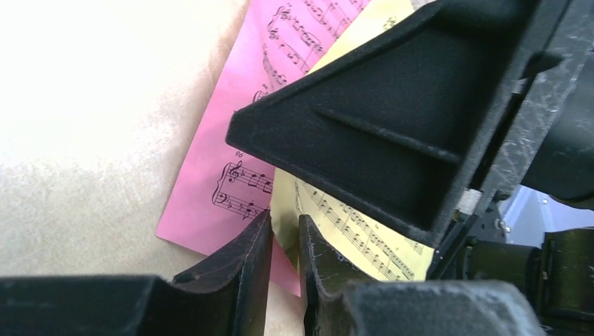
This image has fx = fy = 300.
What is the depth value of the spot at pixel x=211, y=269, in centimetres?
8.0 cm
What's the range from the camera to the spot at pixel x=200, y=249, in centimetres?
16.2 cm
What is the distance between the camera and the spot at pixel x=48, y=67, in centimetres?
12.9 cm
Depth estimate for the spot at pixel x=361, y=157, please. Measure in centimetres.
10.0 cm
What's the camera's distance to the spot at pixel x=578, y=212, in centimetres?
48.1 cm
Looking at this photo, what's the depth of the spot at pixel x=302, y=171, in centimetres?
10.4 cm
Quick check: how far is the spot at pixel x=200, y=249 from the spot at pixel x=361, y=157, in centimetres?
10.8 cm
